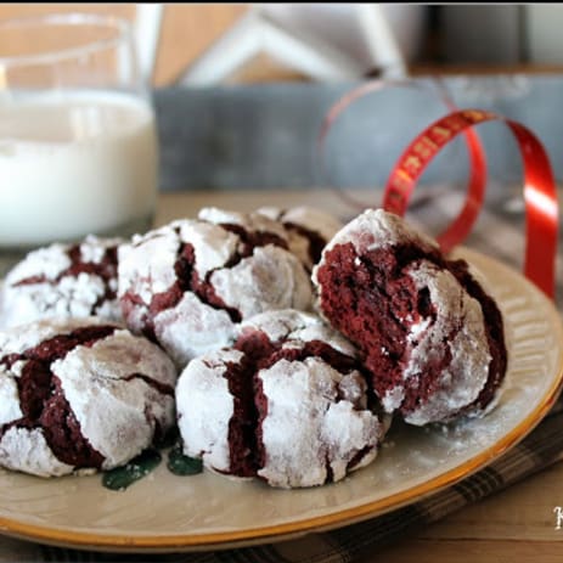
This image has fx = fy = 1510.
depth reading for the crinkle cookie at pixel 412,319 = 0.344 meters
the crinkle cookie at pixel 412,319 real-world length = 0.053 meters
